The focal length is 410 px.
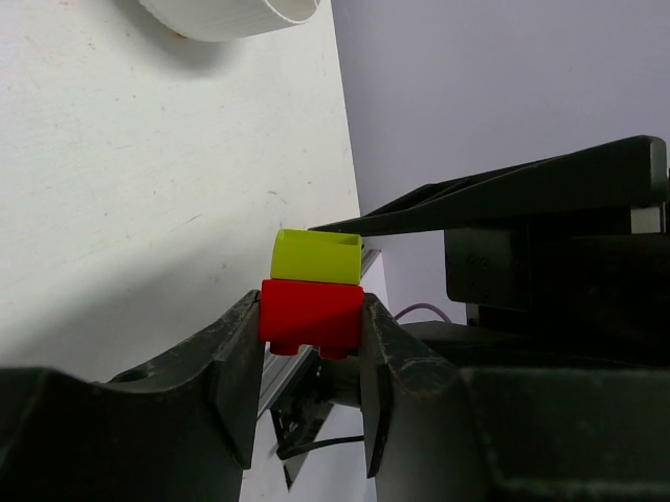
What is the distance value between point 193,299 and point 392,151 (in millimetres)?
431

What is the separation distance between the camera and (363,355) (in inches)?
4.76

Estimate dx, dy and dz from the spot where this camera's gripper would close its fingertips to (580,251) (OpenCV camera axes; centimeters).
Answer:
(10.0, -1.8, 0.2)

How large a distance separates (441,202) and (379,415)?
9.8 cm

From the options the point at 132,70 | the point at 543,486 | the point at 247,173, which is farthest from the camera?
the point at 247,173

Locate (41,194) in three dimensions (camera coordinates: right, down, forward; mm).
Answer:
(-151, -32, 214)

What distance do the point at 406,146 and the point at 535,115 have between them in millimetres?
180

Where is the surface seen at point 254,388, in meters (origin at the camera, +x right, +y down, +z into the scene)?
(-0.021, 0.039, 0.121)

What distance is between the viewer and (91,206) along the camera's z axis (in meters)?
0.239

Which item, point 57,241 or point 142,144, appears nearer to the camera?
point 57,241

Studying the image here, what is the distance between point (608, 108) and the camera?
1.701 ft

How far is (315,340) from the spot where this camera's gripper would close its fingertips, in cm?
1.6

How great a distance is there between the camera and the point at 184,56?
11.95 inches

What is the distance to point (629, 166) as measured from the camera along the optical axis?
0.414 feet

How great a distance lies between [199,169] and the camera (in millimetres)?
321

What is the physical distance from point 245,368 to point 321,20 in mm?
521

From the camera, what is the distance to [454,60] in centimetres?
56.0

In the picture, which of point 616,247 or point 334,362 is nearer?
point 616,247

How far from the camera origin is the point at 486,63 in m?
0.549

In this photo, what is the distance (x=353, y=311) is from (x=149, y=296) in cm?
19.1

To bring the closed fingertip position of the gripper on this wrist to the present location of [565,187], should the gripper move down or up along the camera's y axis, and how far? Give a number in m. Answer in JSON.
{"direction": "up", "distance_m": 0.040}

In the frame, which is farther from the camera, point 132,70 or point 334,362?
point 334,362

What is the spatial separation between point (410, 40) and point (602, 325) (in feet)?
1.747

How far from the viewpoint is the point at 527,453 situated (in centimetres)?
3.1

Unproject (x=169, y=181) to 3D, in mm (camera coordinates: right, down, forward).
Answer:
(-113, -53, 293)

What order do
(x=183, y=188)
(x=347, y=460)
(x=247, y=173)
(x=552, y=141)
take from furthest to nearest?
(x=347, y=460) > (x=552, y=141) > (x=247, y=173) > (x=183, y=188)

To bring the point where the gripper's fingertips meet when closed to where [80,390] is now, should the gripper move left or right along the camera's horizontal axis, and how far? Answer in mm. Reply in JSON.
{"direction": "left", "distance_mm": 20}
